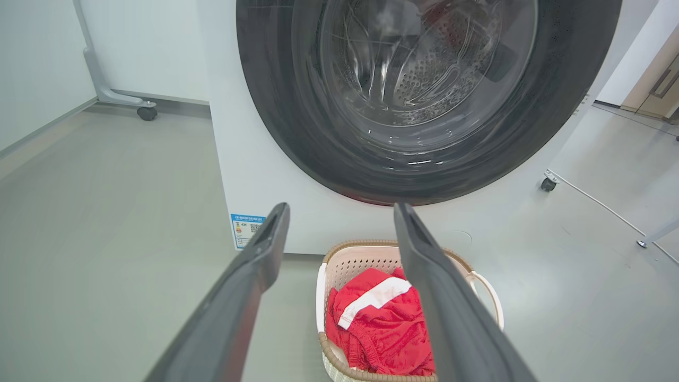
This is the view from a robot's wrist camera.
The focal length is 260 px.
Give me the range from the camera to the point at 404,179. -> about 45 centimetres
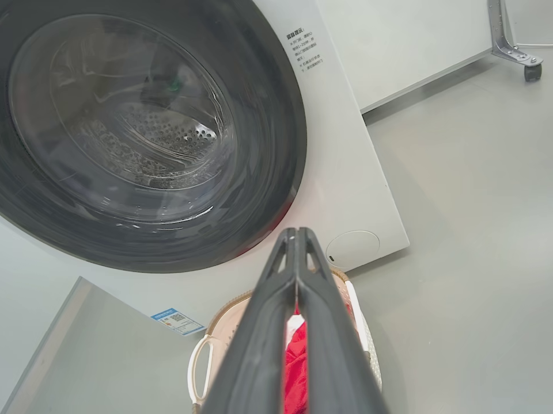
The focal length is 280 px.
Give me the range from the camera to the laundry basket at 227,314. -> about 55 centimetres
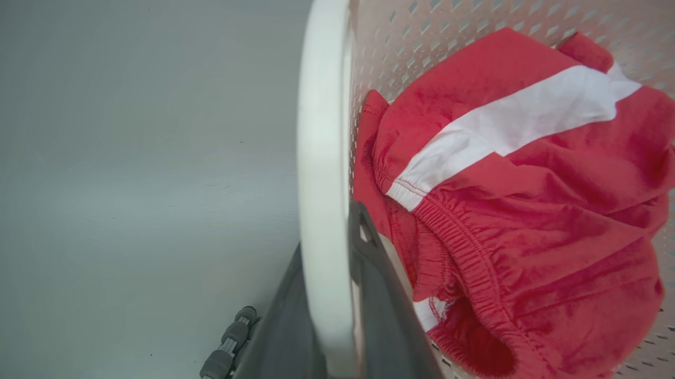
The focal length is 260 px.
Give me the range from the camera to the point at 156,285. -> about 34 centimetres
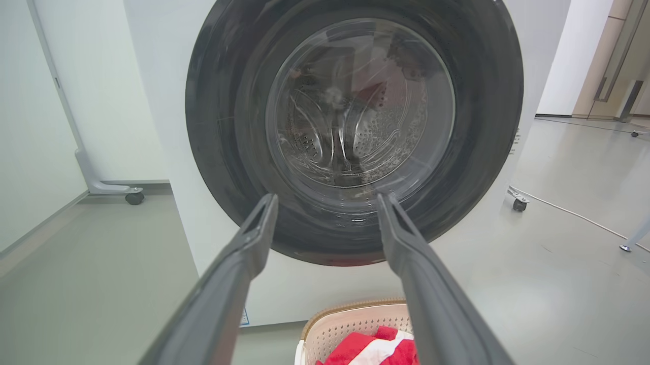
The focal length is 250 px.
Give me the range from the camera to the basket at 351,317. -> about 48 centimetres
